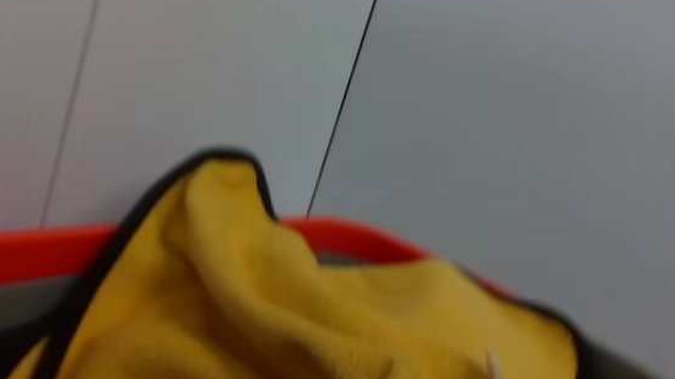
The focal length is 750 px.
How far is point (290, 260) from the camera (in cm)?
36.5
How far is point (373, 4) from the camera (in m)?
0.71
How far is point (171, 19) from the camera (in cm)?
46.2
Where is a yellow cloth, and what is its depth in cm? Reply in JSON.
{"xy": [217, 325], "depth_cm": 34.2}
